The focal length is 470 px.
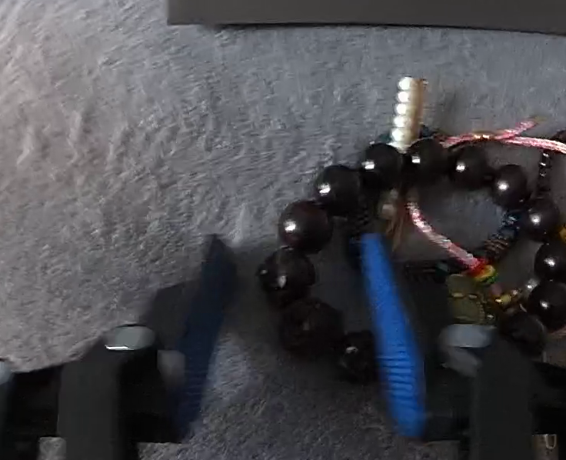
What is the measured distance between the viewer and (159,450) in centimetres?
9.7

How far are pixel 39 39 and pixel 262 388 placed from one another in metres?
0.156

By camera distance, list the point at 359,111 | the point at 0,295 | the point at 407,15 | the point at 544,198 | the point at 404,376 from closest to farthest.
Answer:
the point at 404,376 < the point at 0,295 < the point at 544,198 < the point at 359,111 < the point at 407,15

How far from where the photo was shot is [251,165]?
0.471ft

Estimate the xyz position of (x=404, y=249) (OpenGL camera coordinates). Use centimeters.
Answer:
(3.5, -0.6, -13.5)

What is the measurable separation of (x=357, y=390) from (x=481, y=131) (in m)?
0.105

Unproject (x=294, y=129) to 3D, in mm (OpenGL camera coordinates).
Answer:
(4, 33, -153)

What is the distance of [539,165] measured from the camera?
0.517ft

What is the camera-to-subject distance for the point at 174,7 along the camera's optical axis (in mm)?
160

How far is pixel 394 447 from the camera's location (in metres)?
0.103

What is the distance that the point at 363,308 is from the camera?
123mm

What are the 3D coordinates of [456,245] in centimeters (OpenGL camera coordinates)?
(5.2, -0.6, -13.8)

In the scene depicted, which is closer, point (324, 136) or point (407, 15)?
point (324, 136)

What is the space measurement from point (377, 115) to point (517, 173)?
5.3cm

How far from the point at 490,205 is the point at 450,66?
0.230ft

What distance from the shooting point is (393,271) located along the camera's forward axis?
10.4cm

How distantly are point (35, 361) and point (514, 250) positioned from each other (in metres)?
0.140

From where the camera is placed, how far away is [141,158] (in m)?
0.139

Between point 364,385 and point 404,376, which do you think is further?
point 364,385

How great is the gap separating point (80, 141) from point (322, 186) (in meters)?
0.078

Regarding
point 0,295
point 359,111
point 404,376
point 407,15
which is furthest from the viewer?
point 407,15

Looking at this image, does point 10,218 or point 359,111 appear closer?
point 10,218

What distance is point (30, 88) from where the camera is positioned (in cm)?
15.0
